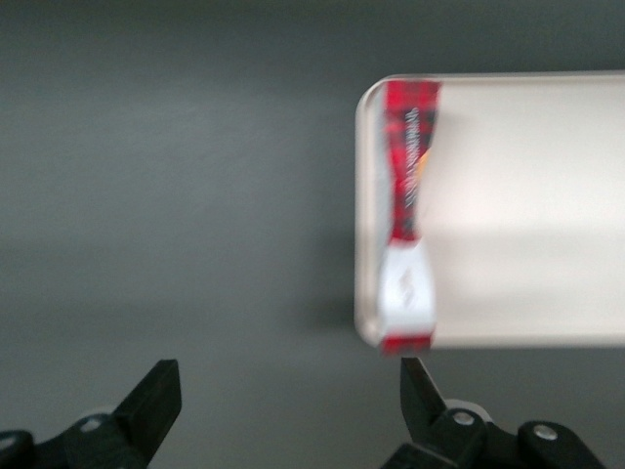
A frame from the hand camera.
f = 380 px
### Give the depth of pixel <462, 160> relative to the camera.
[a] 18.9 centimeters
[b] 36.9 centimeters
[b] 36.9 centimeters

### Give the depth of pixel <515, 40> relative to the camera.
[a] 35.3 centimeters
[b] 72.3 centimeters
[a] 35.3 centimeters

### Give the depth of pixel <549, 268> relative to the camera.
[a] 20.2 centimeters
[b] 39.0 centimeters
[b] 39.0 centimeters

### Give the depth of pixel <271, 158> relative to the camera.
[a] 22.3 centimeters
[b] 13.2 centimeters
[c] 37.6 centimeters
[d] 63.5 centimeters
[c] 37.6 centimeters

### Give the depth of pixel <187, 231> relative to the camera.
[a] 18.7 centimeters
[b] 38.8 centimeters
[b] 38.8 centimeters

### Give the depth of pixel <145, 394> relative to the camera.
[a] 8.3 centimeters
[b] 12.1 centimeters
[b] 12.1 centimeters

